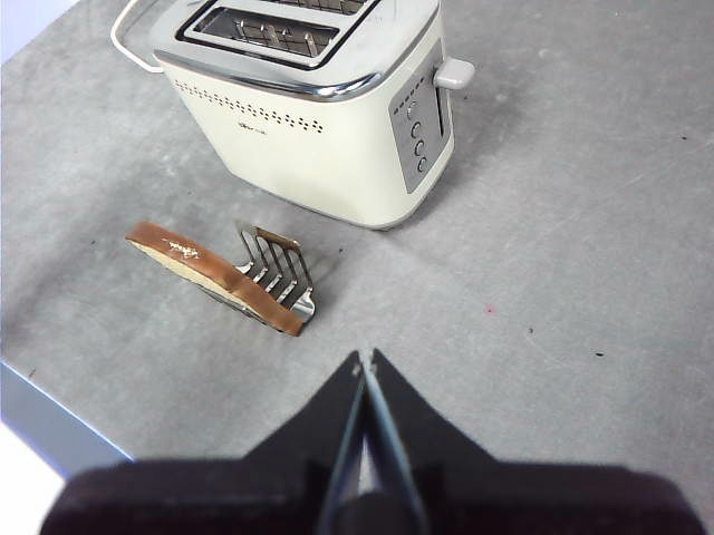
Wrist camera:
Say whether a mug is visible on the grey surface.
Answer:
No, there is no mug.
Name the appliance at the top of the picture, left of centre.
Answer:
It is a cream-coloured toaster.
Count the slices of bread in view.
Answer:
There is one slice of bread.
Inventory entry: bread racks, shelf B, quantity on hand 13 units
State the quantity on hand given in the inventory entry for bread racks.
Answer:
The quantity on hand is 13 units.
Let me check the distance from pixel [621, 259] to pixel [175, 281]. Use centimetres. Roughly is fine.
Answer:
42 cm
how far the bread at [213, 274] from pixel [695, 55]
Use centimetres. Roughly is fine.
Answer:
54 cm
